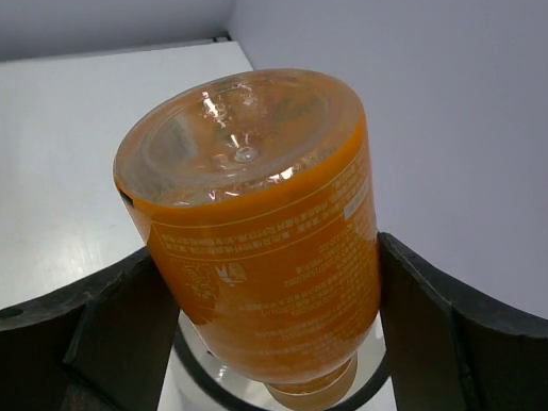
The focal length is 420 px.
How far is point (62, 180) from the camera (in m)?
0.560
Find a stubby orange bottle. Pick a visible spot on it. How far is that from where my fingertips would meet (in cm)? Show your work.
Where the fingertips would meet: at (280, 241), depth ≈ 14.9 cm
Stubby orange bottle: at (243, 182), depth ≈ 8.8 cm
Ahead = object depth - fingertip depth = 8.8 - 14.9 = -6.1 cm
Right of the fingertips ≈ -0.5 cm
Down from the fingertips ≈ -2.0 cm
Straight-line distance = sqrt(ahead^2 + right^2 + down^2) = sqrt((-6.1)^2 + (-0.5)^2 + (-2.0)^2) = 6.4 cm
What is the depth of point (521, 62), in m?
0.374
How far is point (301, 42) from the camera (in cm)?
65.1
